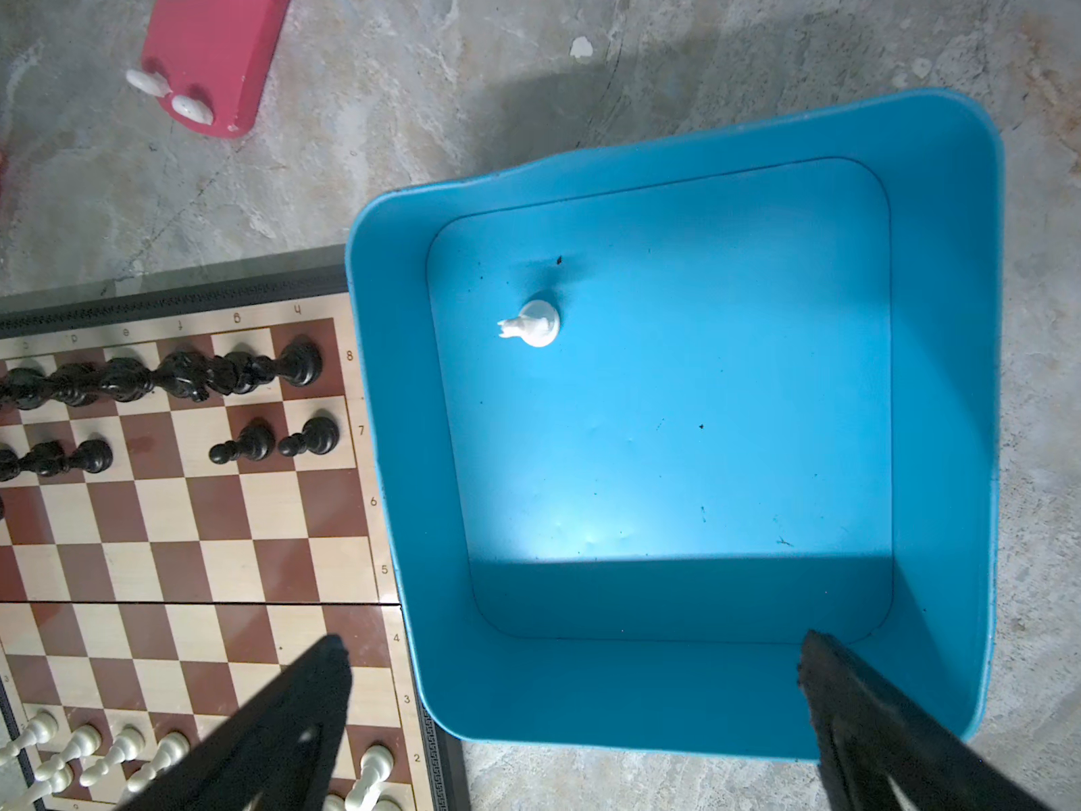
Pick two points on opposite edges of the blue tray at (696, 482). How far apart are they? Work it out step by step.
Real size ≈ 18.6 cm
Opposite edges: (383, 499), (996, 405)
Size in pixels = √((996 - 383)² + (499 - 405)²) = 620 px
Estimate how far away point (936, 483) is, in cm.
15.2
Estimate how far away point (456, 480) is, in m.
0.213
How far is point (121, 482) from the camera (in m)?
0.230
